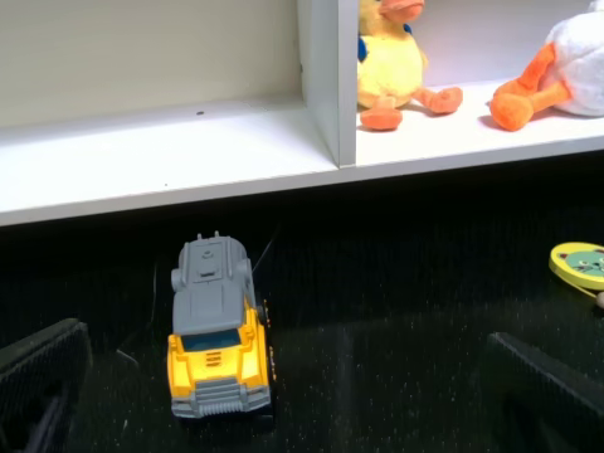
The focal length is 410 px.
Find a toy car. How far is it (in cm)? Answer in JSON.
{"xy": [219, 360], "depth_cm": 22.3}
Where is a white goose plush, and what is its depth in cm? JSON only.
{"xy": [600, 69], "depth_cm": 29.5}
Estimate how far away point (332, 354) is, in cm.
27.5
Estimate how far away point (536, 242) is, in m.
0.345
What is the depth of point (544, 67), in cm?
31.2
